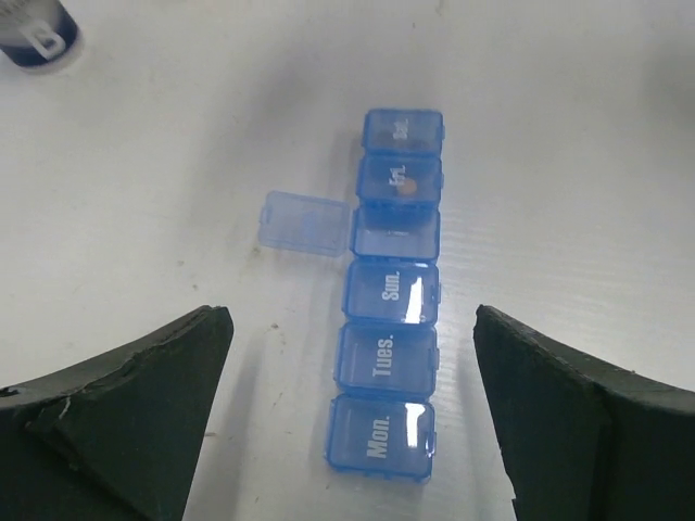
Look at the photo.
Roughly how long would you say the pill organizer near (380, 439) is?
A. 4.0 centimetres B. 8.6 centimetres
A. 4.0 centimetres
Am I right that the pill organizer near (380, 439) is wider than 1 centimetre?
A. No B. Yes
B. Yes
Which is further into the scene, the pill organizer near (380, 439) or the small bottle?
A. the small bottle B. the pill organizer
A. the small bottle
